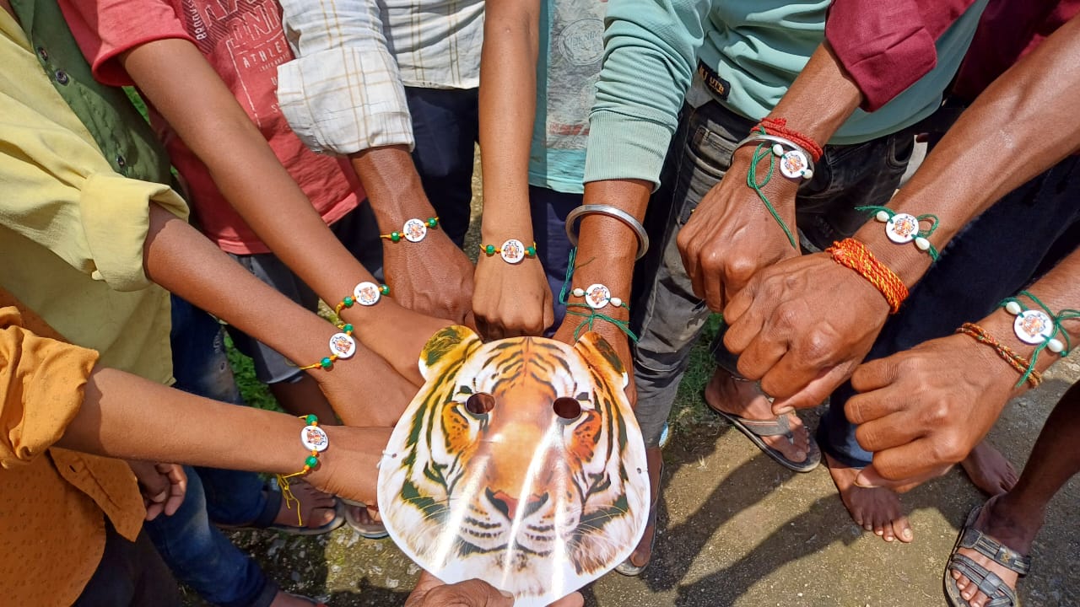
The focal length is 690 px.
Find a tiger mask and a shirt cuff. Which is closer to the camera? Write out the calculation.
Tiger mask: at (517, 464), depth ≈ 51.6 cm
Shirt cuff: at (344, 100), depth ≈ 62.9 cm
Depths: 51.6 < 62.9
Answer: tiger mask
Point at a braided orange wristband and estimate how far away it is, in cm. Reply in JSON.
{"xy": [870, 270], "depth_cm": 53.8}
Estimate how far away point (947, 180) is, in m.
0.540
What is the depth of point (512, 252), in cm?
62.6
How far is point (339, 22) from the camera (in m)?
0.628
